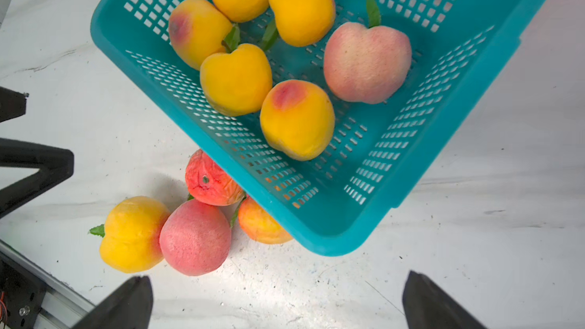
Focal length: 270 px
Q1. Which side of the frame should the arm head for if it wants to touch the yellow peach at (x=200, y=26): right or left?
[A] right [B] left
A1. [B] left

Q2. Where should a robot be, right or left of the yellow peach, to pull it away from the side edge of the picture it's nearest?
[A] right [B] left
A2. [A] right

